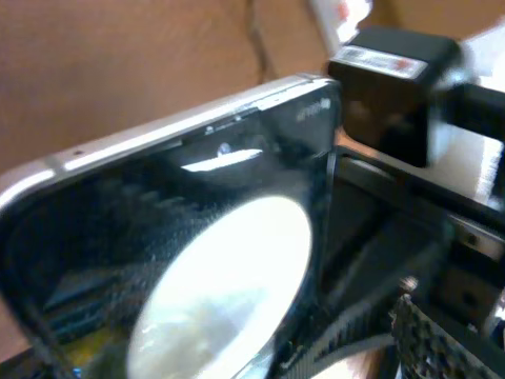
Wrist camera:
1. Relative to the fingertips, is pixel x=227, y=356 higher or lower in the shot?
lower
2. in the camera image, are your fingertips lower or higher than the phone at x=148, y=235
lower
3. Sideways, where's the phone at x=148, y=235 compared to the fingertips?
2.3 centimeters left
